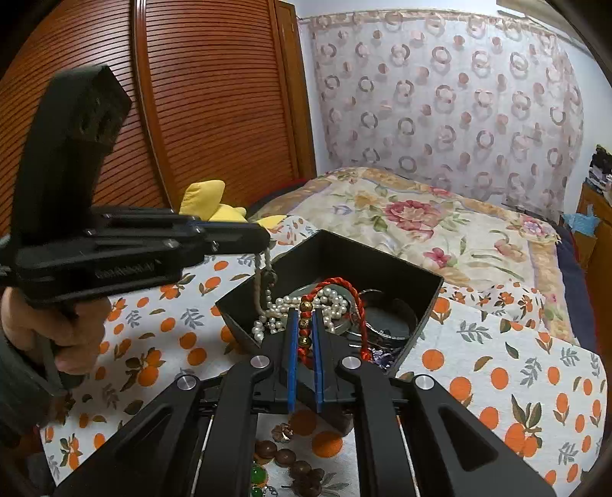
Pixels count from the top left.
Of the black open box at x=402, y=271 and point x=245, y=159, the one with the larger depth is point x=245, y=159.
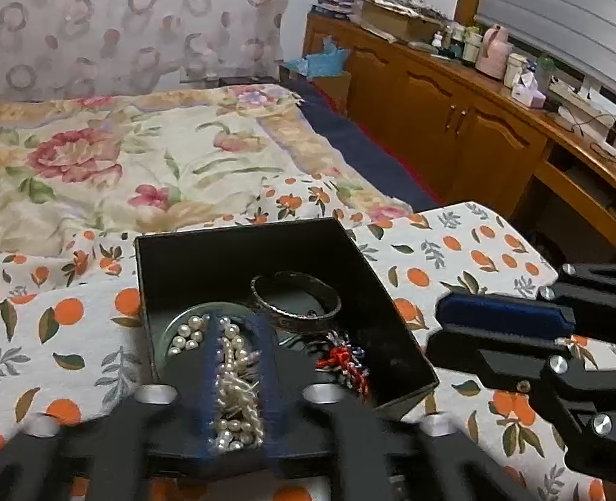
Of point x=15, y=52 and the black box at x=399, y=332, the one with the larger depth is point x=15, y=52.
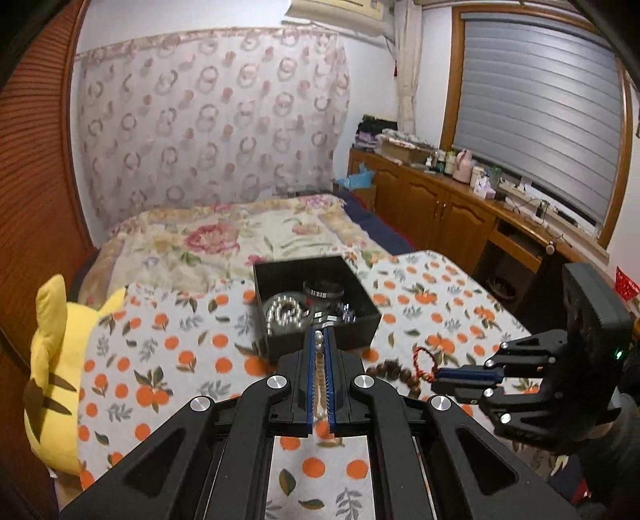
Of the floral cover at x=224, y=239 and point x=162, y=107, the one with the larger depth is point x=162, y=107.
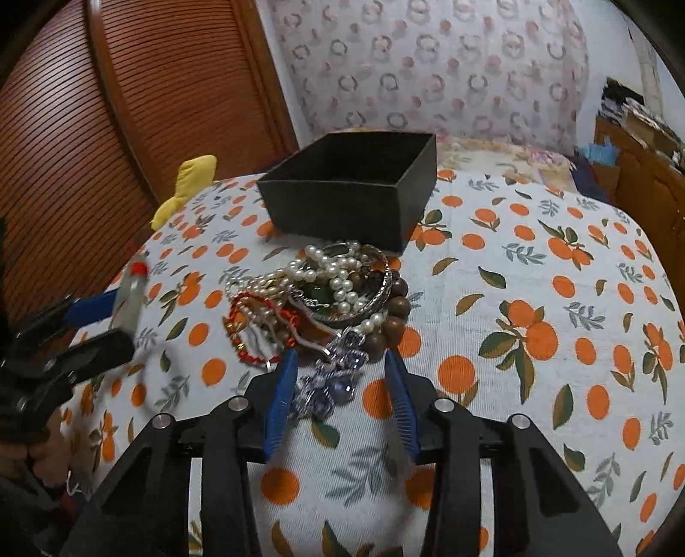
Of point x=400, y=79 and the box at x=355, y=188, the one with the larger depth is point x=400, y=79.
